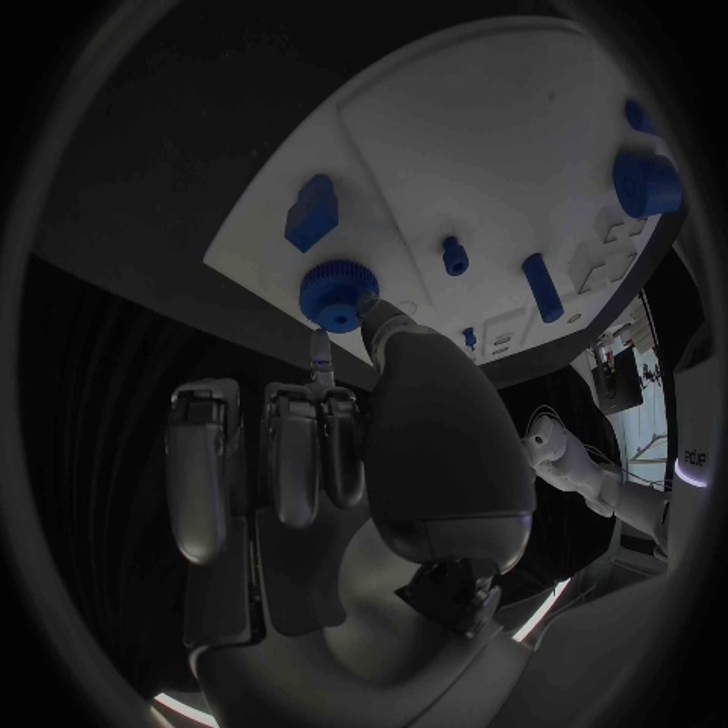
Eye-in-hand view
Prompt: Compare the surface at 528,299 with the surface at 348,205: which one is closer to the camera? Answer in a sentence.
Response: It looks like the surface at 348,205 is nearer.

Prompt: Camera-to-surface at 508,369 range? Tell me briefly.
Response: Approximately 16.4 inches.

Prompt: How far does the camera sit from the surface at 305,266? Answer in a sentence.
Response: The camera is 5.0 inches from the surface at 305,266.

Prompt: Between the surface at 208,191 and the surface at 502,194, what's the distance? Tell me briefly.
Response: approx 5.9 inches

